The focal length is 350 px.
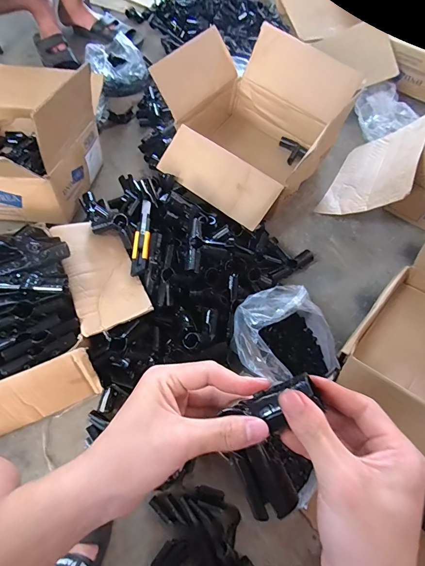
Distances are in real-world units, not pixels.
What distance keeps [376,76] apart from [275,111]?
0.411 m

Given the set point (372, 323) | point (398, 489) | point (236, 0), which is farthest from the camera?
point (236, 0)

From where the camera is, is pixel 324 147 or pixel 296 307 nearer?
pixel 296 307

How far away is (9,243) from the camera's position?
2.224 ft

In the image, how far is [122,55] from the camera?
114.8 centimetres

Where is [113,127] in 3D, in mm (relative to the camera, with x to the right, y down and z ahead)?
(-315, -493, 1094)

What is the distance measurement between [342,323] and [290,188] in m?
0.356

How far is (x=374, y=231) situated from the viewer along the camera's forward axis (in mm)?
979

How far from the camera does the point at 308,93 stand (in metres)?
1.006

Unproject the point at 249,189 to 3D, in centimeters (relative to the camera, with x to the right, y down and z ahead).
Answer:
(9.2, -23.1, 85.5)

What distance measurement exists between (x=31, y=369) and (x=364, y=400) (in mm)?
555

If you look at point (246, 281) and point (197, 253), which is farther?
point (246, 281)

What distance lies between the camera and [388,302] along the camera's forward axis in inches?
31.05

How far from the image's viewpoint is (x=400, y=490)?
0.212 metres

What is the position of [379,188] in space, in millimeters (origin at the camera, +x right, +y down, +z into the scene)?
(430, -245, 891)

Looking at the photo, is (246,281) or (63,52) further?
(63,52)

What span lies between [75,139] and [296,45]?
64.3 centimetres

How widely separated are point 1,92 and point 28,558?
1075 millimetres

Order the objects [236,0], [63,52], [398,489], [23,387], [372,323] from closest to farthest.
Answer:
[398,489] < [23,387] < [372,323] < [63,52] < [236,0]

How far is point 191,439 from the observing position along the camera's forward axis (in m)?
0.232

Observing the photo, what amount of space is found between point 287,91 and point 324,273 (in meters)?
0.559

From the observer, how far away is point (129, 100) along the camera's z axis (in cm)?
116.3

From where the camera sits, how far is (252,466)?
0.258 meters
